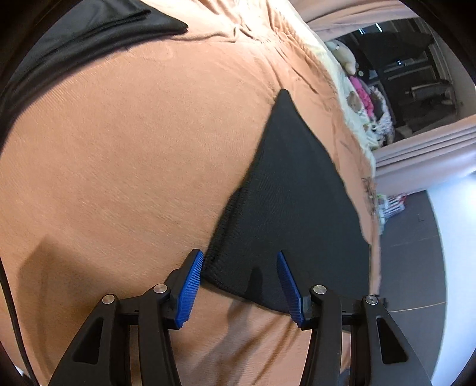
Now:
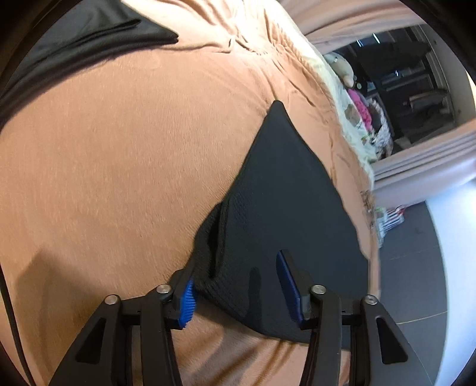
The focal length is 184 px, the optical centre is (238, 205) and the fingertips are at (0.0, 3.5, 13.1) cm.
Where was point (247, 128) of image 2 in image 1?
[259, 116]
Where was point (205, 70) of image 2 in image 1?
[216, 60]
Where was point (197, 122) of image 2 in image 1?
[214, 112]
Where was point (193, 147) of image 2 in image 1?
[212, 136]
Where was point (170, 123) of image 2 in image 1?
[189, 112]
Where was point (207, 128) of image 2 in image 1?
[224, 117]
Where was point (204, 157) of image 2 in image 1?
[222, 145]
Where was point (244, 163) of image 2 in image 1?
[258, 150]
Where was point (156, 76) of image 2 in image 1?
[170, 66]
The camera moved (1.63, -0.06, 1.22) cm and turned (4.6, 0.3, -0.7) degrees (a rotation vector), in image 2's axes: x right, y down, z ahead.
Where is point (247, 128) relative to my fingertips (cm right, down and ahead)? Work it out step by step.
Same point in image 1: (259, 116)
Lens distortion: too large to triangulate
Depth by eye ≈ 23.5 cm
Right of the camera ≈ 1.3 cm
Down from the camera ≈ -10.5 cm
Offset = (right, down, depth) - fingertips = (1.3, -10.5, 23.5) - (0.0, 3.5, 13.1) = (1.3, -14.0, 10.4) cm
Would closing now pinch that exact spot? no
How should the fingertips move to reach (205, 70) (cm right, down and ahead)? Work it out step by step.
Same point in image 1: (216, 60)
Lens distortion: too large to triangulate
Depth by eye ≈ 20.7 cm
Right of the camera ≈ -4.7 cm
Down from the camera ≈ -19.2 cm
Offset = (right, down, depth) - fingertips = (-4.7, -19.2, 20.7) - (0.0, 3.5, 13.1) = (-4.7, -22.7, 7.6) cm
Would closing now pinch that exact spot? no
